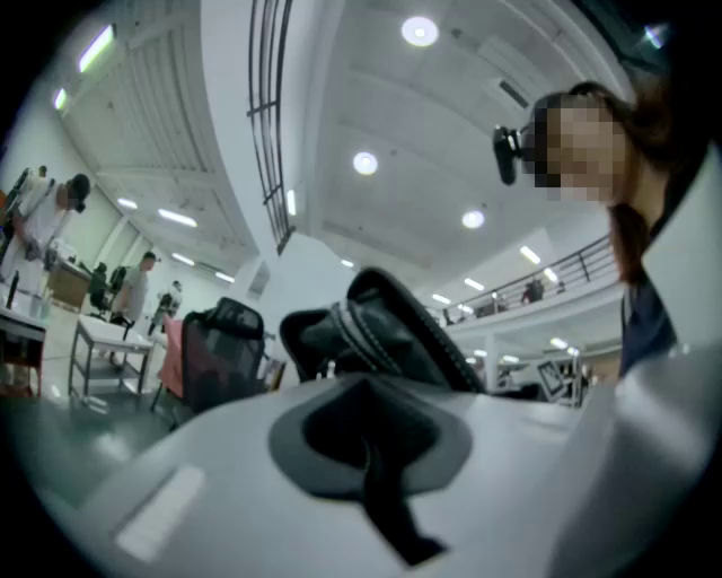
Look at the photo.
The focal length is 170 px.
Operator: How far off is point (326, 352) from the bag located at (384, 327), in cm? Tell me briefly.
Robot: The direct distance between the bag located at (384, 327) and point (326, 352) works out to 5.3 cm.
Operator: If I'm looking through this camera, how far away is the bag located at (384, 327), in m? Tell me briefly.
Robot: The distance from the camera to the bag located at (384, 327) is 0.107 m.
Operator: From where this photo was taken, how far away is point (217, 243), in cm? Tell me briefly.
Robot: In camera coordinates, point (217, 243) has a depth of 315.9 cm.
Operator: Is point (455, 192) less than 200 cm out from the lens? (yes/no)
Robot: No
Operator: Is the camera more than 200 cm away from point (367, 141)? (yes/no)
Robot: Yes
